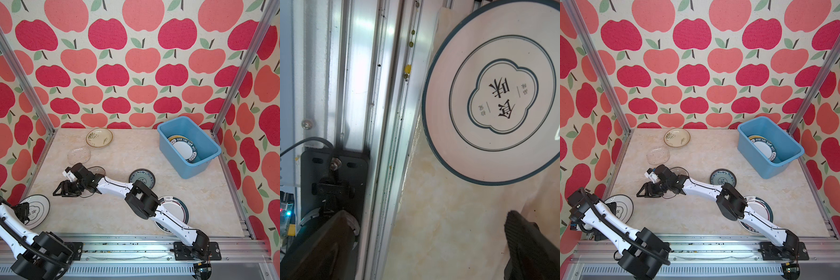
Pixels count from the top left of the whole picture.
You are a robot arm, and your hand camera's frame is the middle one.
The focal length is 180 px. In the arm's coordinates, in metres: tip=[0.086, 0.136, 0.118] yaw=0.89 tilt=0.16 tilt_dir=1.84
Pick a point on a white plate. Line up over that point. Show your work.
White plate: pixel (508, 88)
Spot straight below the gripper: (416, 131)
Offset right in the image ≈ 0.096 m
Offset up in the image ≈ 0.045 m
Image right, in the arm's axes = (cos(yaw), sin(yaw)) = (cos(0.89), sin(0.89)) = (0.629, 0.777)
Image up, in the arm's axes = (-sin(yaw), cos(yaw)) = (-0.777, 0.629)
Move = offset right * image right + offset up * image up = 0.096 * (0.629, 0.777) + 0.045 * (-0.777, 0.629) = (0.025, 0.103) m
New position = tip + move = (0.086, 0.136) + (0.025, 0.103) = (0.111, 0.239) m
Distance to move = sqrt(0.025^2 + 0.103^2) = 0.106 m
Lined up before moving (within 0.02 m)? 0.106 >= 0.02, so no
